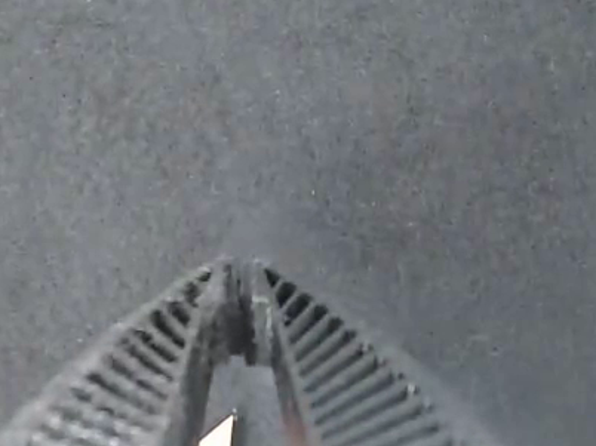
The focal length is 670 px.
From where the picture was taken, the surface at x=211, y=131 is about 6.6 inches away.
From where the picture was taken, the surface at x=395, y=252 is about 6.5 inches away.
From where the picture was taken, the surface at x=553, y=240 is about 6.5 inches away.
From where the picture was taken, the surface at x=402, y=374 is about 3.9 inches away.
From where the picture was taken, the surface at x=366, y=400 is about 3.7 inches away.
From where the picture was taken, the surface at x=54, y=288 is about 6.5 inches away.
